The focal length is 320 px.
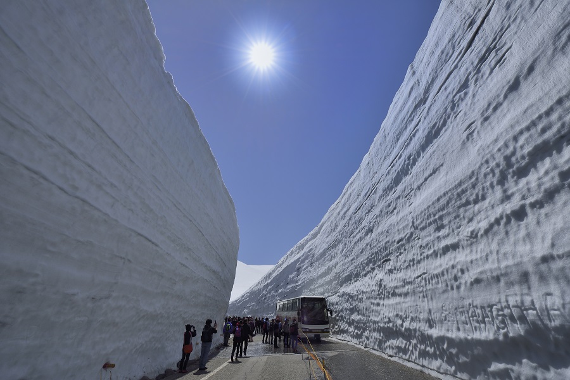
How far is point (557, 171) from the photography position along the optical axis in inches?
172

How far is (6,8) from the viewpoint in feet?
13.1

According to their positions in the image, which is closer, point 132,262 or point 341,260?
point 132,262

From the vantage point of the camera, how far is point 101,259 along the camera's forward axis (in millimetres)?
5910

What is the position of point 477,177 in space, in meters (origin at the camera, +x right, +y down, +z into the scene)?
(3.78, -0.26, 6.20)

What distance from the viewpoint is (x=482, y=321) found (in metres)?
5.74

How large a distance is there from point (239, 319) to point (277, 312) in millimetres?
5766

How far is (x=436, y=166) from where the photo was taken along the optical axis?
8.22 m

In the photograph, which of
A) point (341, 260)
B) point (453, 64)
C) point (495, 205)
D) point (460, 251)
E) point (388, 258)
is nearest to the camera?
point (495, 205)

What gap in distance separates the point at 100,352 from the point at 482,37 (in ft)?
33.0

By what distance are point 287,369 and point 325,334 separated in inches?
392

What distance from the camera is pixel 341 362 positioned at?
9328 millimetres

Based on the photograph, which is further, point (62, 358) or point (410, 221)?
point (410, 221)

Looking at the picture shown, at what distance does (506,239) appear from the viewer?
5.23m

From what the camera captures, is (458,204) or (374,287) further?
(374,287)

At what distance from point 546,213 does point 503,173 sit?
3.84 feet

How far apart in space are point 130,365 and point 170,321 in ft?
10.00

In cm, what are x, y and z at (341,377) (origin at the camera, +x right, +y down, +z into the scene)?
(125, 416, 698)

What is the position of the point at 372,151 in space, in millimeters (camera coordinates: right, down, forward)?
(4689, -2082, 16859)

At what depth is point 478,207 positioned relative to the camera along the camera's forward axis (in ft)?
20.0

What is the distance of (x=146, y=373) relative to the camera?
763cm

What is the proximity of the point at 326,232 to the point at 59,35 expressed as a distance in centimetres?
2584

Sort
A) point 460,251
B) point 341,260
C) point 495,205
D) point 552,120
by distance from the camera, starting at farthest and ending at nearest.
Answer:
1. point 341,260
2. point 460,251
3. point 495,205
4. point 552,120
